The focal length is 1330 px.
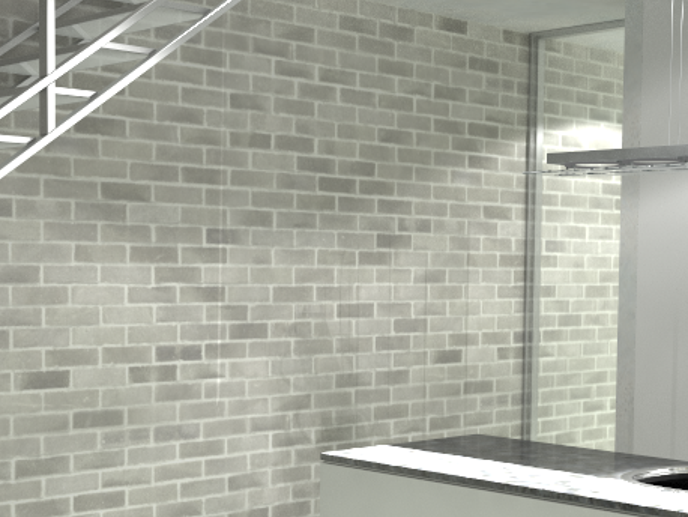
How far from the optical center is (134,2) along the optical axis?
18.5ft

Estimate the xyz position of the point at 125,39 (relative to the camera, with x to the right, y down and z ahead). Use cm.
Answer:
(-92, -92, 573)

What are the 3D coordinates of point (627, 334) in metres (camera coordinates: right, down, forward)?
(1.34, 0.36, 6.26)

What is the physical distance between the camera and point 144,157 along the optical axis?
228 inches

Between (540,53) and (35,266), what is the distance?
3.34 meters

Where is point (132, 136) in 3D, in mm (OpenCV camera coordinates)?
(-897, -518, 5747)

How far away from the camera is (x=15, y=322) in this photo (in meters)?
5.36

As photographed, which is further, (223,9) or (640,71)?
(640,71)

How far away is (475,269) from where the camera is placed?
7.26m

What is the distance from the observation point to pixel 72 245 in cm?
554

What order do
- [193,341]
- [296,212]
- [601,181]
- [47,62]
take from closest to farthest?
1. [47,62]
2. [193,341]
3. [296,212]
4. [601,181]

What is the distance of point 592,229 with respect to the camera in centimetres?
721

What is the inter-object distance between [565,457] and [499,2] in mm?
2680

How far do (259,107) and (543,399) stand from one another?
96.2 inches

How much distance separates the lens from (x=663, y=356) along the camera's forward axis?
6113mm

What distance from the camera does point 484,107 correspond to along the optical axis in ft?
23.9

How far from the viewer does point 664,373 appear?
610cm

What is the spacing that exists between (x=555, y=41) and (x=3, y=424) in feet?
12.4

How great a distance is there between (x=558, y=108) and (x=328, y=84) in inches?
60.6

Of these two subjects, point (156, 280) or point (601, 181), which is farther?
point (601, 181)

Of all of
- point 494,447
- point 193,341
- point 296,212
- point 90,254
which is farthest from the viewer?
point 296,212

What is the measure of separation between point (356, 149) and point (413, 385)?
1.27 meters

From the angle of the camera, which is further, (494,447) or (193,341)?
(193,341)
